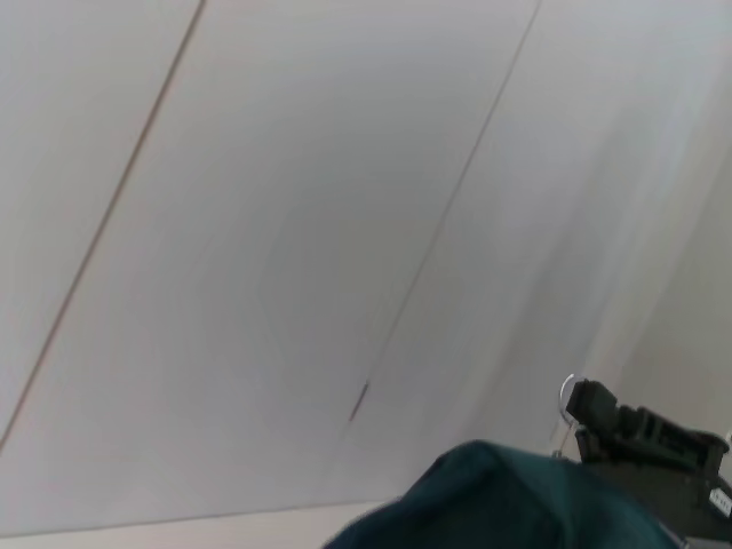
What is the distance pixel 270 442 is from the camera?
63.0cm

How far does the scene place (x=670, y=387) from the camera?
1485mm

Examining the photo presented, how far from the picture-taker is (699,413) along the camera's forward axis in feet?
4.775

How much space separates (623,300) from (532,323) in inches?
15.60

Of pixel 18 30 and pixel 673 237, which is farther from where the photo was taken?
pixel 673 237

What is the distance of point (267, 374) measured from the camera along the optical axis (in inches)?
23.25

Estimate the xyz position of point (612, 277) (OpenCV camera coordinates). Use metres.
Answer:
(0.445, -0.001, 1.229)

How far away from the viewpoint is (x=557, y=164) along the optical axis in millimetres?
884

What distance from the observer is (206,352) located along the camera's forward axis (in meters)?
0.524

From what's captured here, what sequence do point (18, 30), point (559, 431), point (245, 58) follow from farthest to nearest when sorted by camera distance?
point (559, 431)
point (245, 58)
point (18, 30)

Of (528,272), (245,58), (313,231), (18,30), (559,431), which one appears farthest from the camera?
(559,431)

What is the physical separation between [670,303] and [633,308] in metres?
0.180

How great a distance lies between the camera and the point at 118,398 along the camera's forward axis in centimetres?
47.5

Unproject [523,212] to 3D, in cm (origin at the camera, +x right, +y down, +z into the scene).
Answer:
(20.3, -8.1, 86.1)

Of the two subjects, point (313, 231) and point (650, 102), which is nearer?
point (313, 231)

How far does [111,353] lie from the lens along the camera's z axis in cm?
45.7

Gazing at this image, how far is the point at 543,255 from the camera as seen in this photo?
96.1 centimetres

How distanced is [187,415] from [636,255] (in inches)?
39.59

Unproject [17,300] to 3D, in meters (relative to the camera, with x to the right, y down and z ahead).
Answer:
(-0.189, 0.012, 0.390)

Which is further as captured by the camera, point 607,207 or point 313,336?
point 607,207

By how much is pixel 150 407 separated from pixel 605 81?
2.308 ft

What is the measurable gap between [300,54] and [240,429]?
0.307 meters

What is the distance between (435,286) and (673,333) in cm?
95.7
